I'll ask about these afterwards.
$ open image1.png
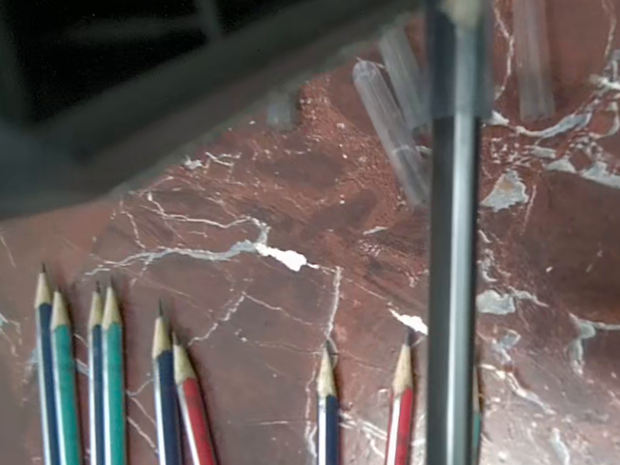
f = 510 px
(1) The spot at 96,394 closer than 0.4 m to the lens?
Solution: Yes.
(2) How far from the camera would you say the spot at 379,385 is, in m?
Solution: 0.172 m.
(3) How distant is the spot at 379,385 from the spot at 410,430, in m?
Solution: 0.017 m.
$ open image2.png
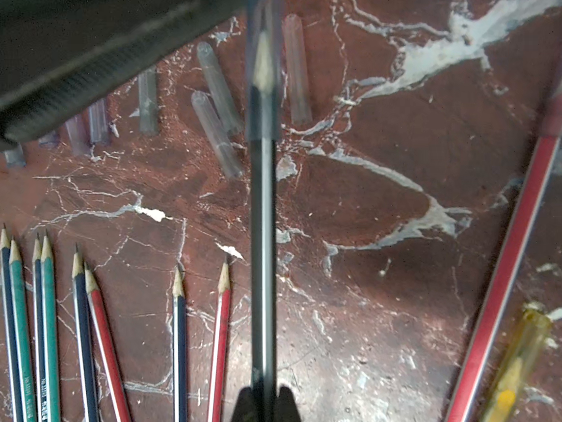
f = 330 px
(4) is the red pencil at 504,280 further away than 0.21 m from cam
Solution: No.
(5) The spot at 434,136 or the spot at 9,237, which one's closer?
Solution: The spot at 434,136.
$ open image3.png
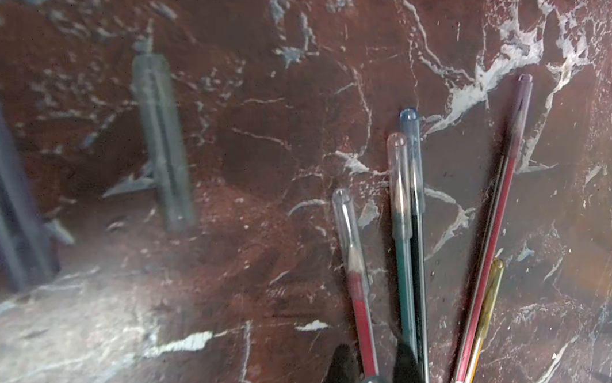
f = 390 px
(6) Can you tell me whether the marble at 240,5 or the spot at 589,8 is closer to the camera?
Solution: The marble at 240,5.
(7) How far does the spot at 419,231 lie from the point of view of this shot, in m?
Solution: 0.184 m.
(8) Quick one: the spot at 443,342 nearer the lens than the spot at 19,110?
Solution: No.
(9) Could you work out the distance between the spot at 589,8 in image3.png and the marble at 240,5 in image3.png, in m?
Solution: 0.261 m.
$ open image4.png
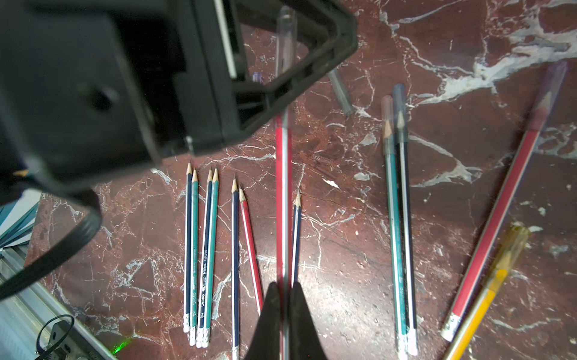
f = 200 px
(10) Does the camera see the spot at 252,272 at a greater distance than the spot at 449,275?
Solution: Yes.
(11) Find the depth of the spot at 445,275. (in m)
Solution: 0.160 m.
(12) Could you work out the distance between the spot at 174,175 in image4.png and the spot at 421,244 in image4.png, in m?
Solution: 0.273 m.
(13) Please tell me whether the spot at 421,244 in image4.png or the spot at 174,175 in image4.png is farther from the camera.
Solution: The spot at 174,175 in image4.png.
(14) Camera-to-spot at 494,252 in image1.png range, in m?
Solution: 0.149 m.
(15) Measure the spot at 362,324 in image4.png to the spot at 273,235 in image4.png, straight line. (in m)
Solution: 0.107 m.
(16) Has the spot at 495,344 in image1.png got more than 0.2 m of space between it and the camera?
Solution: No.
